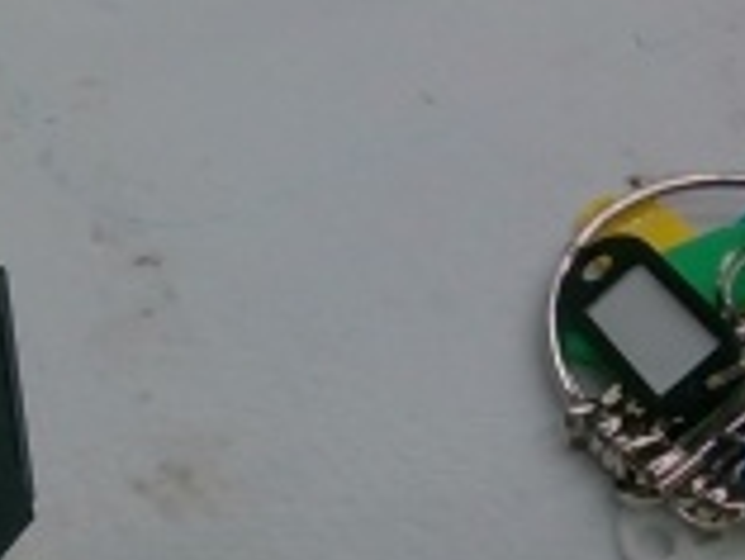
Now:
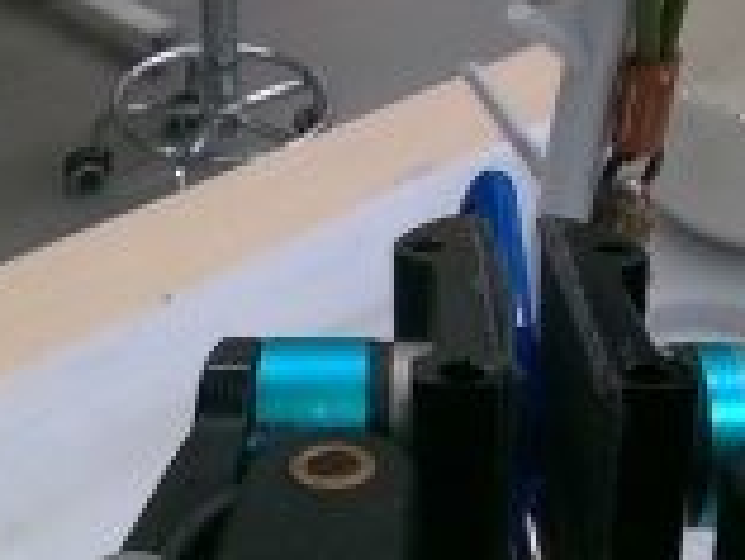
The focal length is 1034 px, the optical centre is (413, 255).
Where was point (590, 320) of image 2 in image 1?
on the gripper
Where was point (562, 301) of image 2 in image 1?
on the gripper
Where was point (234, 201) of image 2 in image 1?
out of view
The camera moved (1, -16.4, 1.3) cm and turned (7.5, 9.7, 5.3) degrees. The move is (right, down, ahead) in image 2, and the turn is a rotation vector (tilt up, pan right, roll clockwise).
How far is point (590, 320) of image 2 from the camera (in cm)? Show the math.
Match in image 1: it moves with the camera, so can't triangulate
Depth ≈ 9.0 cm
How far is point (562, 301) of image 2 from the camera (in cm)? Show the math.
Match in image 1: it moves with the camera, so can't triangulate
Depth ≈ 9.5 cm
